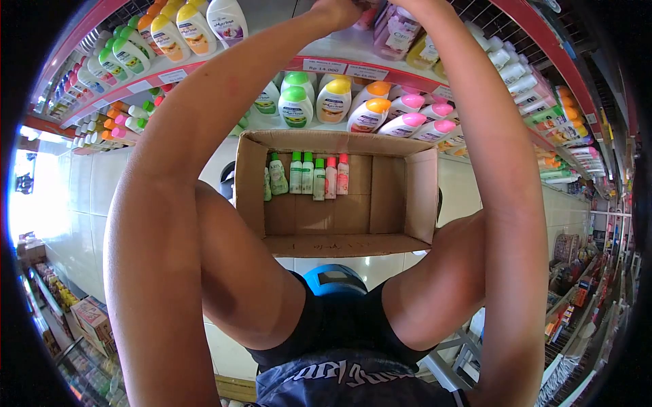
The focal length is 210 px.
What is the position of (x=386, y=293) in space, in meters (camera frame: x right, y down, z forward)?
(0.108, 0.172, 0.368)

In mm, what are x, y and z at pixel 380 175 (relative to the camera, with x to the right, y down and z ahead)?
(167, -97, 677)

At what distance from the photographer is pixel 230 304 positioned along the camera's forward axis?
0.188 m

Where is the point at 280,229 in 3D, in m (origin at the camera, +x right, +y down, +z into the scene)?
(-0.163, 0.081, 0.663)

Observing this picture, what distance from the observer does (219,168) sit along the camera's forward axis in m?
0.628

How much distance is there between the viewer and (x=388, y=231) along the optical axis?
28.47 inches

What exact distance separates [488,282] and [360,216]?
1.758 ft

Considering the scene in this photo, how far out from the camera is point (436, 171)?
504 mm

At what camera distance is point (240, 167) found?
45.6 centimetres

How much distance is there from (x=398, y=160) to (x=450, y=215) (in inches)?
11.69

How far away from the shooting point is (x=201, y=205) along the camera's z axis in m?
0.180

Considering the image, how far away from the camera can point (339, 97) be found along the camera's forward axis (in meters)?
0.397

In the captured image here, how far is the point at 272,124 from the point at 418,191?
0.469m

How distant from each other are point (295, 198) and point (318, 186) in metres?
0.086

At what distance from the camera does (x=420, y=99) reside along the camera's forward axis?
1.277 ft

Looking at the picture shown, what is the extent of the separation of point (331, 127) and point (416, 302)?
513 mm

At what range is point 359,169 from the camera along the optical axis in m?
0.691
